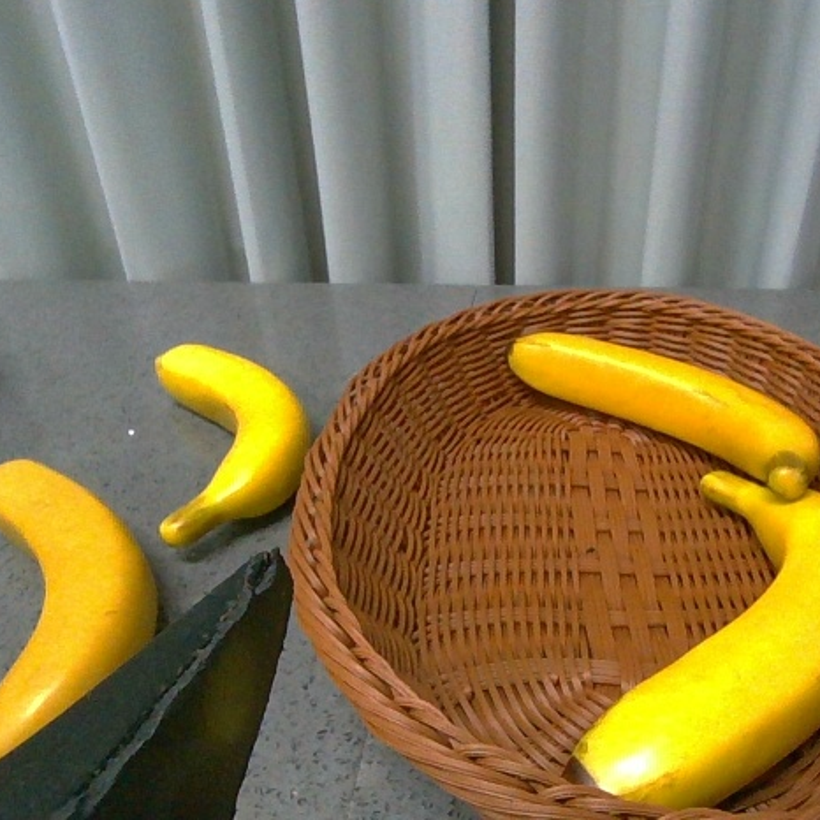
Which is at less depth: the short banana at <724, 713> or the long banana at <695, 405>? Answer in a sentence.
It's the short banana.
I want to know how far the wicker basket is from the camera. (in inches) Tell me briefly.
Maybe 12.6 in.
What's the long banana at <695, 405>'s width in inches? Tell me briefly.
About 1.5 in across.
